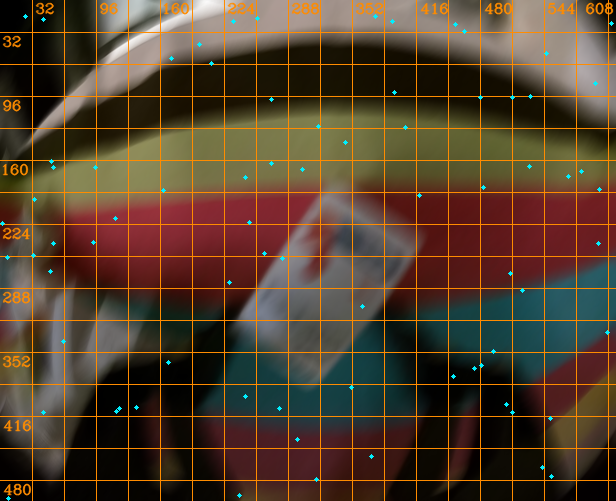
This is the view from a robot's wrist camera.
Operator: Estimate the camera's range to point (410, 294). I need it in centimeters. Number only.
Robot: 11.4
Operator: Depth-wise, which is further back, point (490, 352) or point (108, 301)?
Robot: point (108, 301)
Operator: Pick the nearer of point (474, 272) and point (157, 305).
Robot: point (474, 272)
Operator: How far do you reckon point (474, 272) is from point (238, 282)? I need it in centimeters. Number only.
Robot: 13.4
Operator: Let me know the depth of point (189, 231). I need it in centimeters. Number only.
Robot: 14.2
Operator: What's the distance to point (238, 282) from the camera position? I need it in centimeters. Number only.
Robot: 13.0
